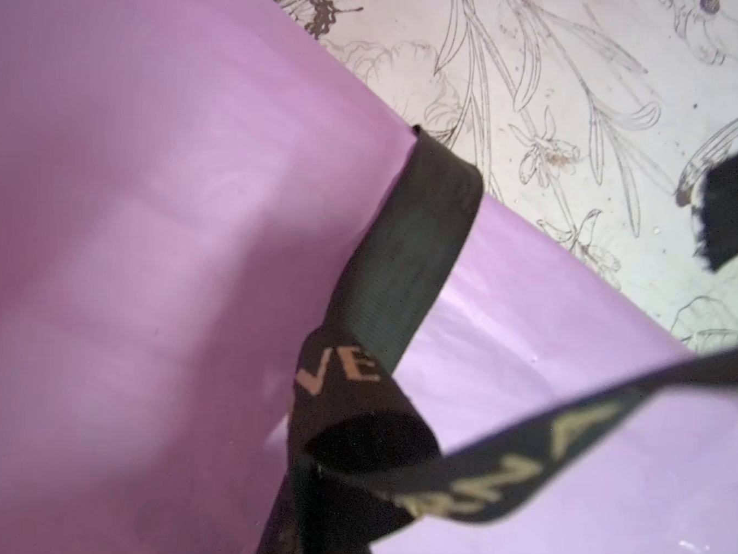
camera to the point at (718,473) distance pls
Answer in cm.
13.7 cm
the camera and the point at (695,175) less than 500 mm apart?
Yep
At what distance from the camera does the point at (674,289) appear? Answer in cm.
20.2 cm
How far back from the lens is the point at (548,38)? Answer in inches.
8.6 in
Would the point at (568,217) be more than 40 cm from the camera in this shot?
Nope
